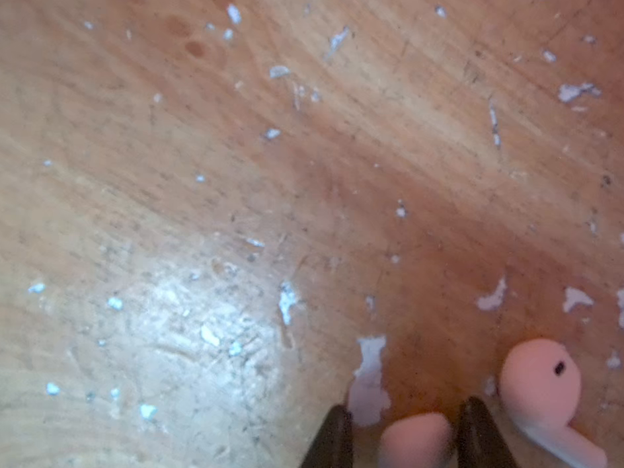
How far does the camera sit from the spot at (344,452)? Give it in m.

Somewhere near 0.087 m.

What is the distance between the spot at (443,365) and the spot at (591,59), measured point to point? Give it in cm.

Somewhere around 6.9 cm.

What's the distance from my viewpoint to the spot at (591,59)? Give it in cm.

Roughly 8.0 cm from the viewpoint.

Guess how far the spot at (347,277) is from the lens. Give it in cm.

The spot at (347,277) sits about 9.8 cm away.

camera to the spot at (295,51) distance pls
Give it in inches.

3.6 in, roughly.

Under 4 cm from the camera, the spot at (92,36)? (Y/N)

N

